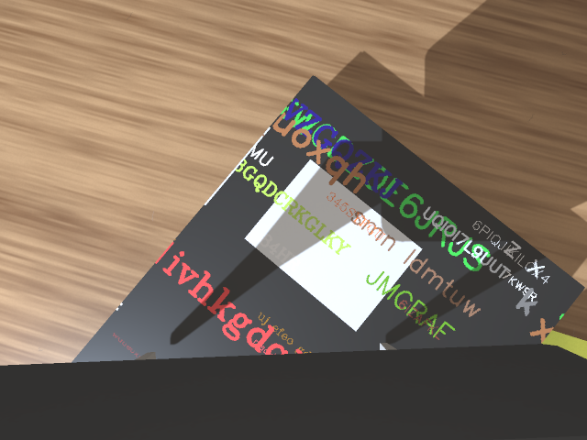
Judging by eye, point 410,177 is 0.167 m from the camera.
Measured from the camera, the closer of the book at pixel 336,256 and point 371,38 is the book at pixel 336,256.
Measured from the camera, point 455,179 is 0.195 m away.
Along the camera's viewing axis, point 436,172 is 0.167 m out.
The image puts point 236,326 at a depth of 0.164 m.
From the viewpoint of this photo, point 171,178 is 0.199 m away.
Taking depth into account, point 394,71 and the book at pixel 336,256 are 0.099 m apart.
